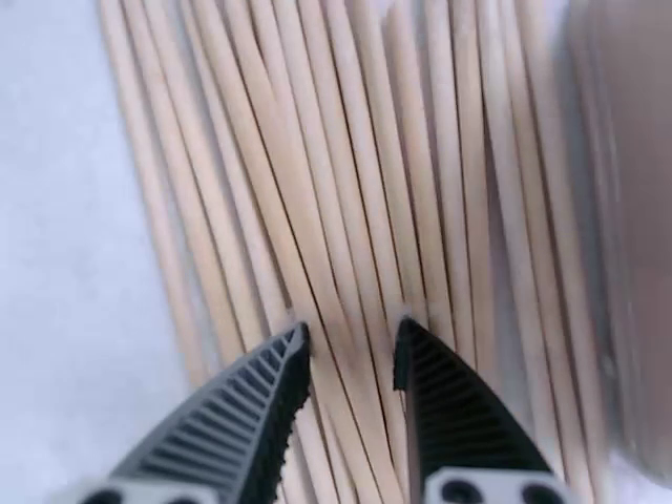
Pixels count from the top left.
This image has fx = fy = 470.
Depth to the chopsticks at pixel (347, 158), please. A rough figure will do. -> 128 millimetres
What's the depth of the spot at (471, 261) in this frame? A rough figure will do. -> 129 millimetres
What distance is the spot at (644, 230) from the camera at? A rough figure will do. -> 109 millimetres
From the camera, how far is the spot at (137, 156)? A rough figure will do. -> 133 millimetres
